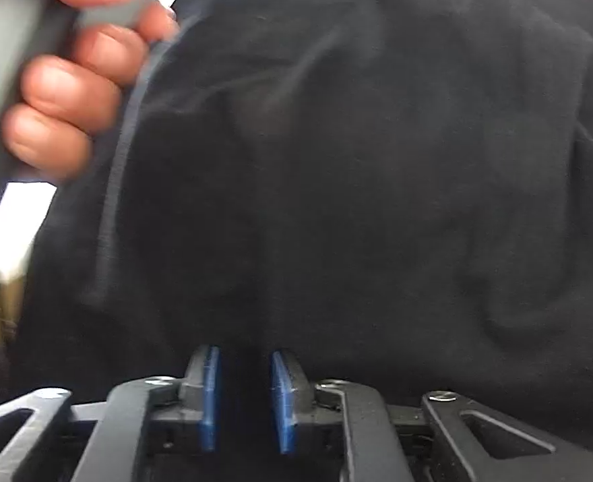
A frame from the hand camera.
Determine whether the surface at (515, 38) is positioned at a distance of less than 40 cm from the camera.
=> yes
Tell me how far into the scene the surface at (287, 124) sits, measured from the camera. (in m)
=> approx. 0.196 m
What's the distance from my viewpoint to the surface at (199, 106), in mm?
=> approx. 213 mm
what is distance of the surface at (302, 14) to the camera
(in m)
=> approx. 0.228 m
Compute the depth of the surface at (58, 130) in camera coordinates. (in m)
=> approx. 0.132 m
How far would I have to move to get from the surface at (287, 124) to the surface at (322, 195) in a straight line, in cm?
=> approx. 3.7 cm
